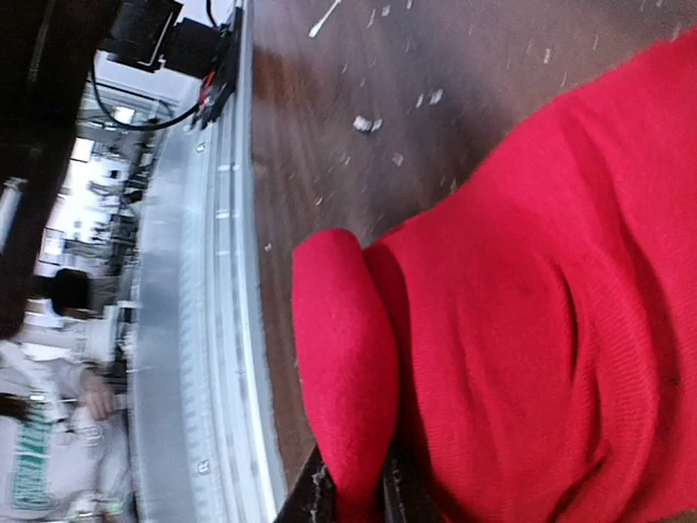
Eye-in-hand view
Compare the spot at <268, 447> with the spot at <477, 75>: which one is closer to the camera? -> Of the spot at <268, 447> and the spot at <477, 75>, the shallower in depth is the spot at <477, 75>.
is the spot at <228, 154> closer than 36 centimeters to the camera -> yep
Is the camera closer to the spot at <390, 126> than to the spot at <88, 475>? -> yep
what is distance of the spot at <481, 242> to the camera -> Relative to the camera, the spot at <481, 242> sits at a depth of 7.6 centimeters.
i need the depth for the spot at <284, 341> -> As far as I can tell, the spot at <284, 341> is 15.4 centimeters from the camera.
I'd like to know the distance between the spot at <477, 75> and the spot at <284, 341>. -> The Euclidean distance from the spot at <477, 75> to the spot at <284, 341> measures 12.5 centimeters.
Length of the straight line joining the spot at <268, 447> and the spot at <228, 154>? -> A string stretched from the spot at <268, 447> to the spot at <228, 154> would measure 21.0 centimeters.
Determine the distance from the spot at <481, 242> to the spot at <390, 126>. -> As the crow flies, the spot at <481, 242> to the spot at <390, 126> is 6.6 centimeters.
